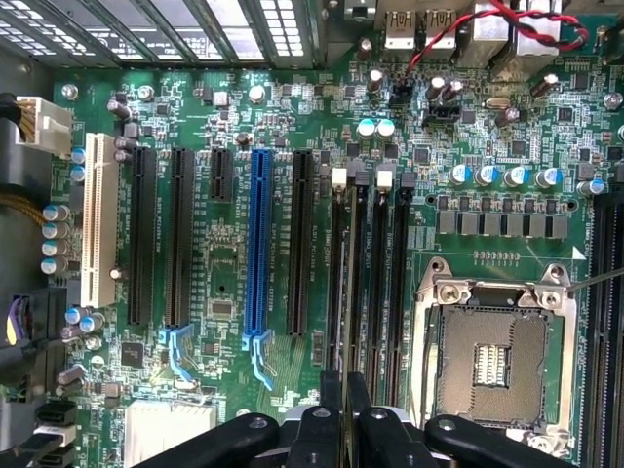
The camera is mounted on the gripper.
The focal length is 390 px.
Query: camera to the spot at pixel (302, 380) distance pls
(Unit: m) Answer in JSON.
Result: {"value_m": 0.195}
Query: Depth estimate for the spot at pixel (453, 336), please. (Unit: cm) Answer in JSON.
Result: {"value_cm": 18.7}
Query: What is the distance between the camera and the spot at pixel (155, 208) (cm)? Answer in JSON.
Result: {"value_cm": 19.9}
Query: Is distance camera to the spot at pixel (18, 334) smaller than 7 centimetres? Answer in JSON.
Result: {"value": false}
